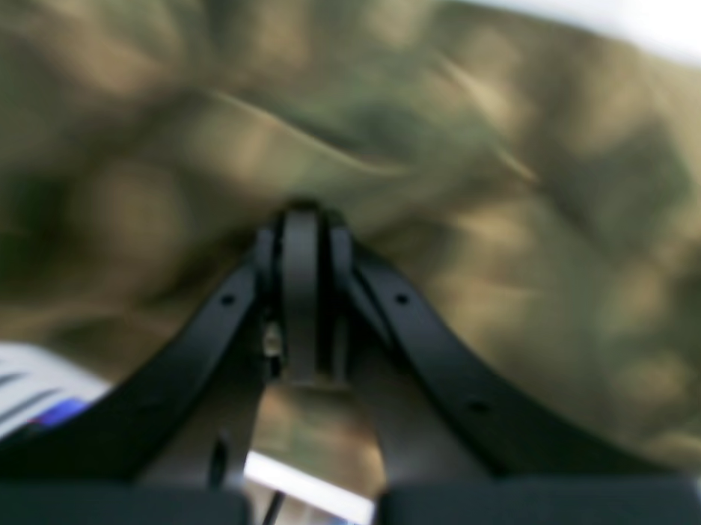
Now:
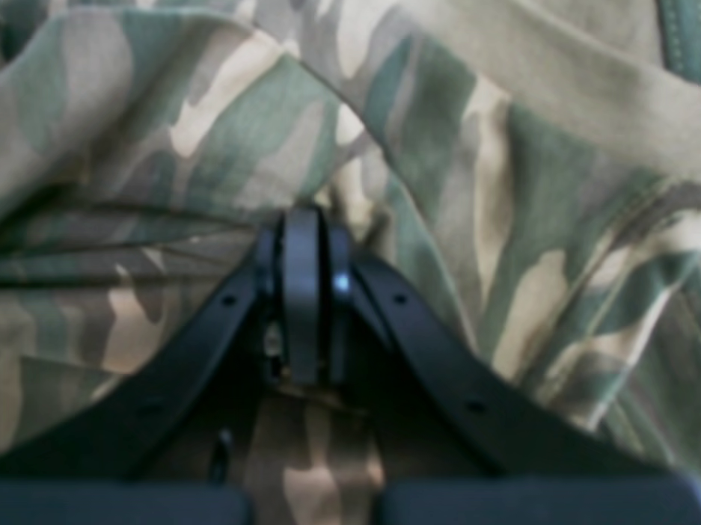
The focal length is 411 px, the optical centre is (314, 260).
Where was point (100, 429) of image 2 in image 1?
on the gripper
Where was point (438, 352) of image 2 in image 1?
on the gripper
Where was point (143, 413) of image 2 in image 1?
on the gripper
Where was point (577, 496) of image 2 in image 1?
on the gripper
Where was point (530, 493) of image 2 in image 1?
on the gripper
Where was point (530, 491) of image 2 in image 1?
on the gripper
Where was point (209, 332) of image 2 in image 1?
on the gripper
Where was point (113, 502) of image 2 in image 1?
on the gripper
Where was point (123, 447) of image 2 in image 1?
on the gripper
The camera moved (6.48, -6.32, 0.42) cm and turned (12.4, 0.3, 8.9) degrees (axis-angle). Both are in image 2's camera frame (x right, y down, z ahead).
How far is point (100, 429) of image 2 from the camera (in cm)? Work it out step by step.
Match in image 1: it moves with the camera, so can't triangulate
Estimated depth ≈ 5.4 cm
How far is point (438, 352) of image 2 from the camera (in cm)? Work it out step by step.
Match in image 1: it moves with the camera, so can't triangulate
Estimated depth ≈ 6.7 cm
